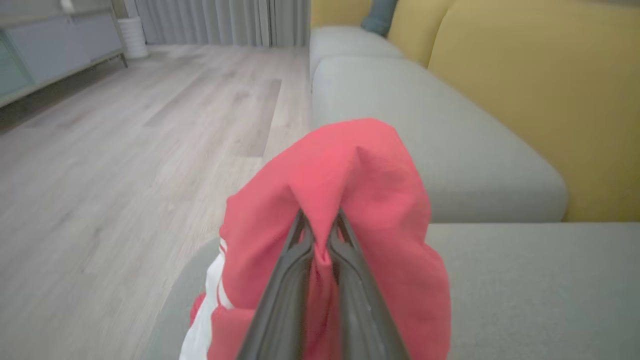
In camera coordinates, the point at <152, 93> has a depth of one hundred seventy-six centimetres.
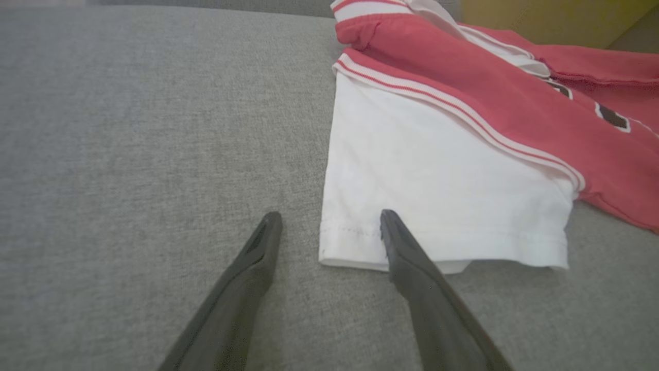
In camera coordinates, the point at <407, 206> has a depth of twelve centimetres.
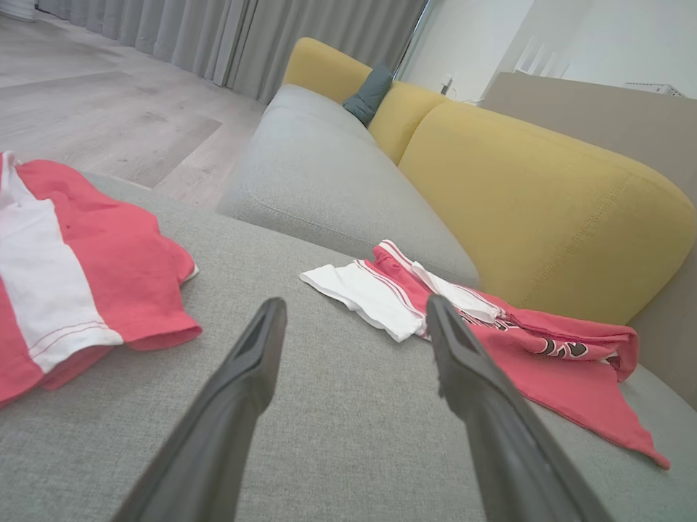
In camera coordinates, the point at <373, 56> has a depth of three hundred forty-four centimetres.
